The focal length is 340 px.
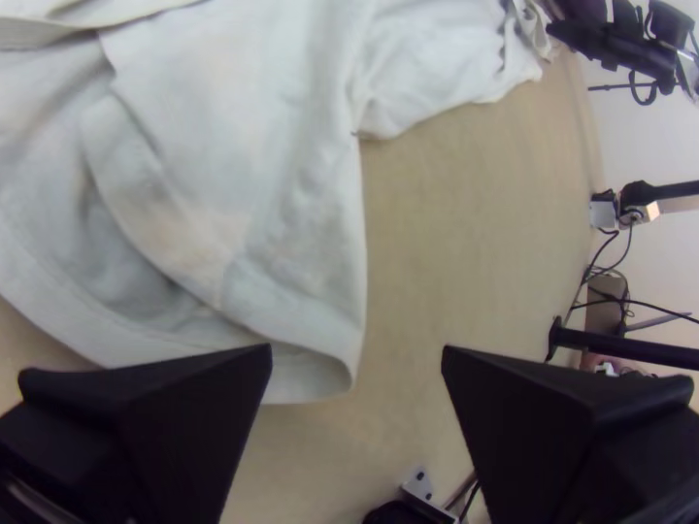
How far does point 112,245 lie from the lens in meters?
0.099

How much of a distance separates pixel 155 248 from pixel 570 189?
1.765ft

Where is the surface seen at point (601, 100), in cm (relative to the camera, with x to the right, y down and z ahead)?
(102.1, -66.8, 95.6)

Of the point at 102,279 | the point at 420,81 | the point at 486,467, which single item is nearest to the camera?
the point at 486,467

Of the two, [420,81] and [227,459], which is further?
[420,81]

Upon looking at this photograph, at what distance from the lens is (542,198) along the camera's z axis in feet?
1.126

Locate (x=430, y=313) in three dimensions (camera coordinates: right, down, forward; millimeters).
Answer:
(53, 34, 214)

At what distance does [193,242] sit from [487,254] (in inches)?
8.76

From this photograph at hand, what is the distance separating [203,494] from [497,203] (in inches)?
11.18

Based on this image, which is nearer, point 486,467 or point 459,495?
point 486,467

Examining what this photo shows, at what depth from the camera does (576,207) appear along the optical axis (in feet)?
1.505

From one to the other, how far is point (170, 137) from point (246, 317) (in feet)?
0.257

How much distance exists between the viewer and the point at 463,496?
278 millimetres

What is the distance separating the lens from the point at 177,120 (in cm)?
10.7

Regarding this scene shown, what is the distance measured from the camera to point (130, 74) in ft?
0.281

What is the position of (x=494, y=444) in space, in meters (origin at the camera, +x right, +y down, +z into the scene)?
(0.037, 0.047, 0.071)

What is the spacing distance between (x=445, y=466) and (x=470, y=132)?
283 millimetres

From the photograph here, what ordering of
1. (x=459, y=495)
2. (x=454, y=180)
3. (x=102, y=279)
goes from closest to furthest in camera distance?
(x=102, y=279) → (x=454, y=180) → (x=459, y=495)

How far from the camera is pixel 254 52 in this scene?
0.392ft

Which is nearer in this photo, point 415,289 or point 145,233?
point 145,233

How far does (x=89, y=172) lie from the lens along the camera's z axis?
9.0 centimetres

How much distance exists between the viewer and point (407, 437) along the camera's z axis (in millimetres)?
210

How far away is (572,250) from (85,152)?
573mm
